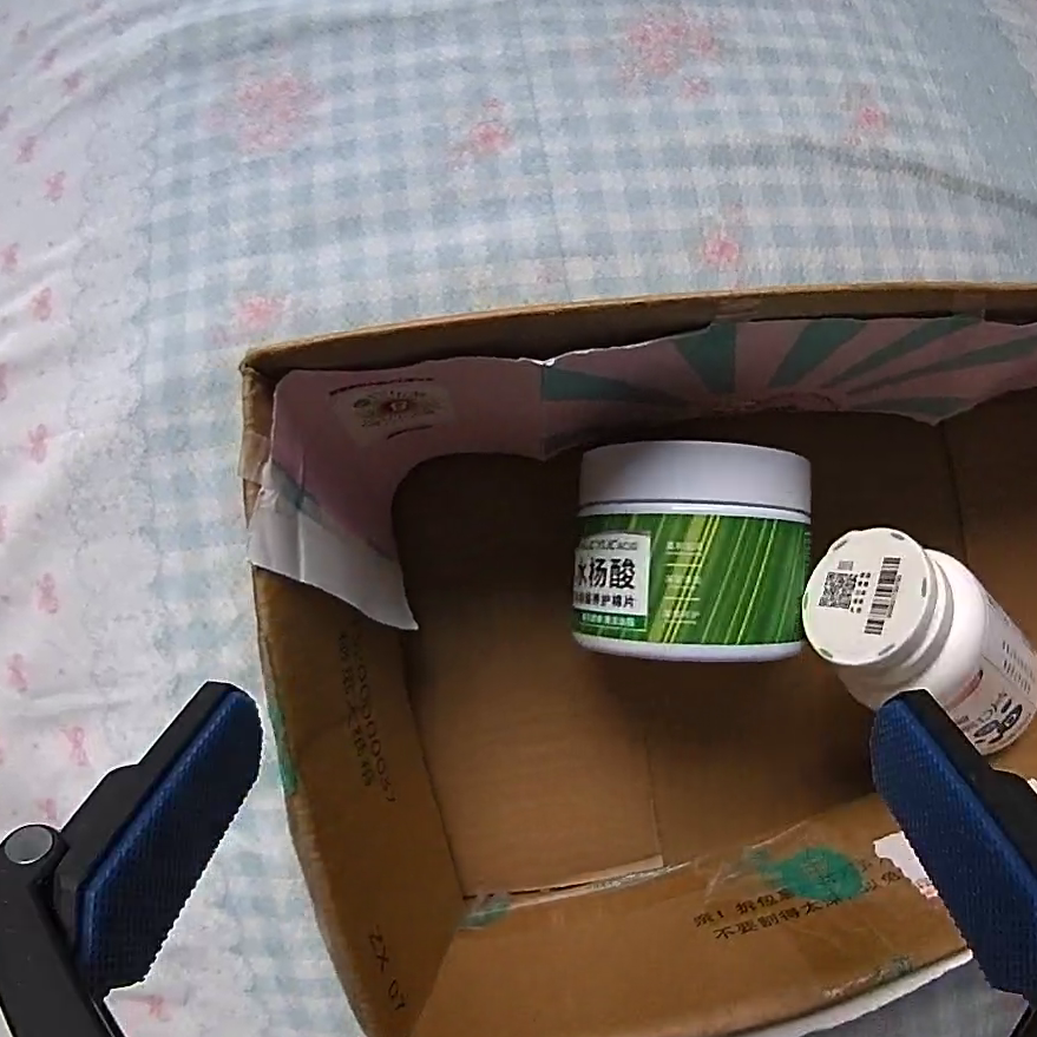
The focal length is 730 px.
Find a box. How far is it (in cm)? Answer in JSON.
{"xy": [520, 992], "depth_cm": 15.5}
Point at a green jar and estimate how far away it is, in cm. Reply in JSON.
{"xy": [693, 570], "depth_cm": 17.8}
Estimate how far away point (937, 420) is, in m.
0.24
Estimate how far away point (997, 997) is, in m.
0.22
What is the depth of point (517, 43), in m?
0.26
